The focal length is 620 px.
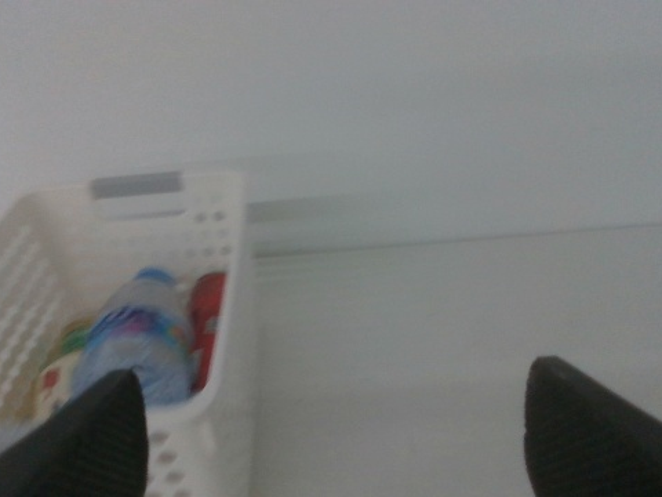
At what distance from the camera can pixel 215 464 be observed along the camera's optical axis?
0.984 feet

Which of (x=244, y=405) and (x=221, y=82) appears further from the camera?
(x=221, y=82)

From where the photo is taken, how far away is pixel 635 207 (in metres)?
0.626

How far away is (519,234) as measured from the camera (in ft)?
2.100

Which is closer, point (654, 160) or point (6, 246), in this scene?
point (6, 246)

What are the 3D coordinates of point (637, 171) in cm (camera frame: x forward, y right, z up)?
(60.2, 29.2, 7.3)

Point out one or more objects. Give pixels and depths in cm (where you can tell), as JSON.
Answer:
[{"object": "dustbin", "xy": [226, 318], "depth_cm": 31.6}, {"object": "yellow tea bottle", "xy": [61, 380], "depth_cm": 42.9}, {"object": "water bottle", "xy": [137, 338]}]

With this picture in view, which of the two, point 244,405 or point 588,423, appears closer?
point 588,423

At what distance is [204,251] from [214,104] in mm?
137

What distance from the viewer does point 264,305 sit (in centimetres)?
58.0

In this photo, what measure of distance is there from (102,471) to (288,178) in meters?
0.519

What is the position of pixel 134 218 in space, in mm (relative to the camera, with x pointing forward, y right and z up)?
(505, -159, 24)

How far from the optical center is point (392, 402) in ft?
1.519

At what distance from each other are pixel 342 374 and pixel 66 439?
1.362ft

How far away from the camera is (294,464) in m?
0.425

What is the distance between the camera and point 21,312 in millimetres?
459

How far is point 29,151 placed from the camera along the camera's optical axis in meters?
0.574

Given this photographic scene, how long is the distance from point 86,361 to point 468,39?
1.286 ft
